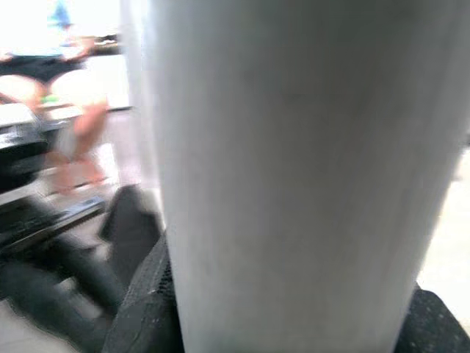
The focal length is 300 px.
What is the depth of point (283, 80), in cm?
4.2
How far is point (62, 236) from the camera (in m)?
0.186
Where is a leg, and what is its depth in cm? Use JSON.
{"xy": [294, 169], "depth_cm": 4.6}
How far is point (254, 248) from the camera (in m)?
0.052
